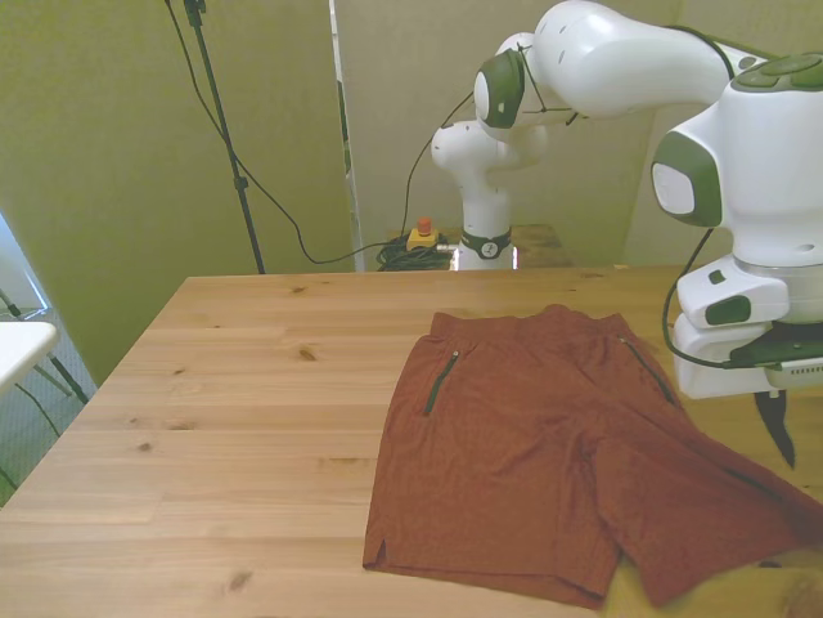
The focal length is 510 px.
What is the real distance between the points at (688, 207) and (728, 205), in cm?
3.3
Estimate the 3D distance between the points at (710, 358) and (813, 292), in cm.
9.3
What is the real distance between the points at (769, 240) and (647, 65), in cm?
27.8
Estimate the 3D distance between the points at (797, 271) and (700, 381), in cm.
12.4
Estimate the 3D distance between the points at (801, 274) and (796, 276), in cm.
0.3
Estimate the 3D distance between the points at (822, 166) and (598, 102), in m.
0.302
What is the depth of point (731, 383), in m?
0.436
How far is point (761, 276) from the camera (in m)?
0.382
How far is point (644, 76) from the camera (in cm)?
55.6
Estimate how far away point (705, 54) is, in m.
0.523
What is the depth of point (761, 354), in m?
0.419
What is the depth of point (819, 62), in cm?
33.2
